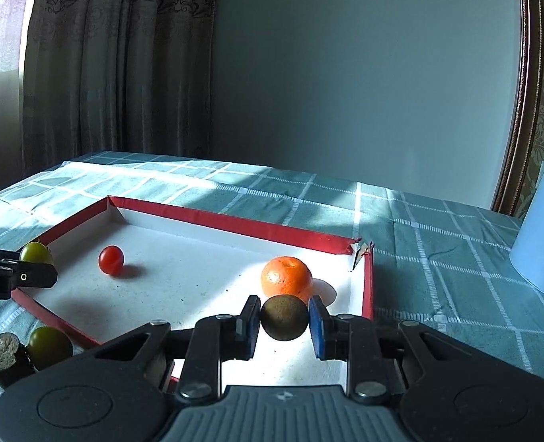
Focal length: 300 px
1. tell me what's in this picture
a black gripper is holding a round brown item over a shallow box with red edges and a white inside, with a few fruit-like things in and around it on a striped blue-green cloth, and curtains behind.
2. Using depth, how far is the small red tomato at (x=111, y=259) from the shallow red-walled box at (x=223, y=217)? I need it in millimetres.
127 millimeters
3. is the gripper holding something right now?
yes, it has a round brown thing between its fingers.
